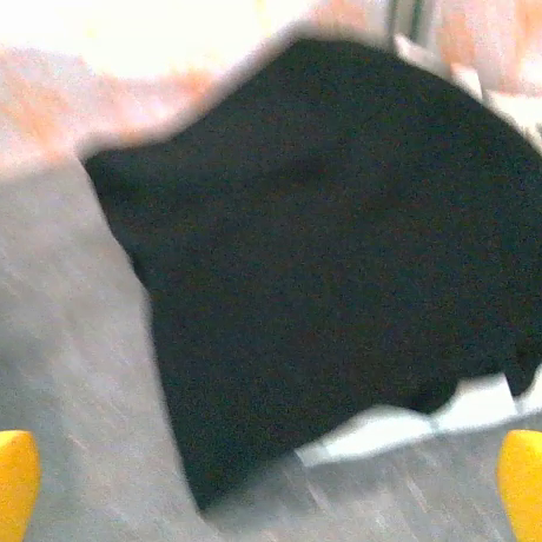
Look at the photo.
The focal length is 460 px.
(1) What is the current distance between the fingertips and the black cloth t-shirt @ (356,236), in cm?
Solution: 14.2 cm.
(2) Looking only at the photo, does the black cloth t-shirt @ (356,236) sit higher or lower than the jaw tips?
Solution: Higher.
